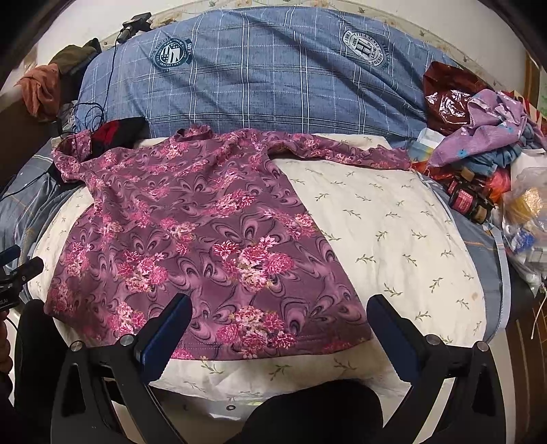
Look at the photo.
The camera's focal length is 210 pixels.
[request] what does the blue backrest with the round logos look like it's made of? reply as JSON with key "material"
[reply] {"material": "denim"}
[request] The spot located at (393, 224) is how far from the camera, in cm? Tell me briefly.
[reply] The depth of the spot located at (393, 224) is 26.1 centimetres.
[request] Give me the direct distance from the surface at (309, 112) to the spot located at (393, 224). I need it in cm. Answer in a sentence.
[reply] From the surface at (309, 112) to the spot located at (393, 224) it is 36.0 centimetres.
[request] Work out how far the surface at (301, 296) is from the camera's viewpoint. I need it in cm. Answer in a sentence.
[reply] Measured from the camera, the surface at (301, 296) is 17.9 centimetres away.
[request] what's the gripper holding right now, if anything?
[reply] Nothing, the fingers look empty.
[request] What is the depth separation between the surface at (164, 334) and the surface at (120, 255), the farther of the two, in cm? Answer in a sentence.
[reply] The surface at (120, 255) sits deeper in the scene than the surface at (164, 334), by 13.4 centimetres.
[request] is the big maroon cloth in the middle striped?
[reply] No, it has a floral print.
